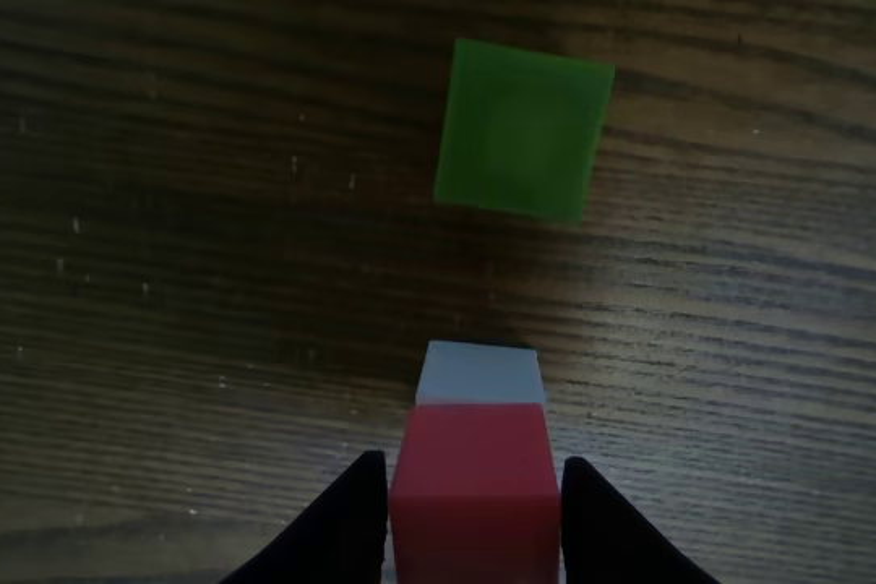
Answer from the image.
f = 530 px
If you convert top-origin pixel y to y-up coordinates using y' = height - y, which has the smaller y', the grey cube located at [479, 373] or the red cube located at [474, 485]? Answer: The red cube.
If y counts upward from the bottom of the image, does min(y of the red cube located at [474, 485], y of the grey cube located at [479, 373]) equal the y of the red cube located at [474, 485]? Answer: Yes.
